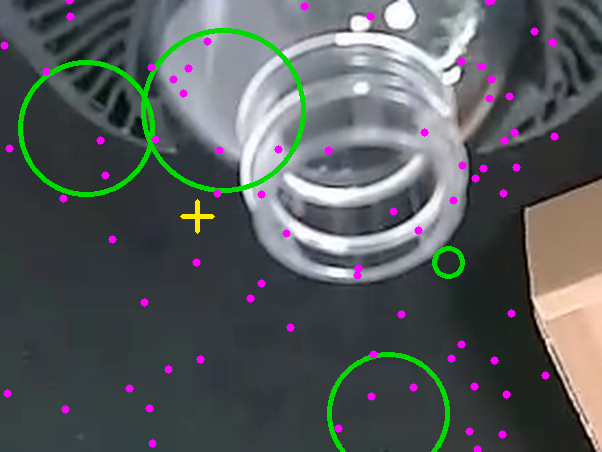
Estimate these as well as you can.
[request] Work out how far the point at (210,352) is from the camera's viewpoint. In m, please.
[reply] ~0.311 metres
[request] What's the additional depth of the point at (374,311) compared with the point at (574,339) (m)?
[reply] ~0.044 metres
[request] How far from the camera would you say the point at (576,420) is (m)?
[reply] ~0.306 metres
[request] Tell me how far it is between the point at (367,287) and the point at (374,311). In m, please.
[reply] ~0.008 metres
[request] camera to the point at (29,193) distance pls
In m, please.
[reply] ~0.296 metres
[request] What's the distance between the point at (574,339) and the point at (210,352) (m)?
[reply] ~0.115 metres
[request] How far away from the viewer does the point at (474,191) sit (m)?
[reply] ~0.280 metres
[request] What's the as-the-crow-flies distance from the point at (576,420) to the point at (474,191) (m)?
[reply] ~0.084 metres
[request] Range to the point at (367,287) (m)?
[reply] ~0.296 metres
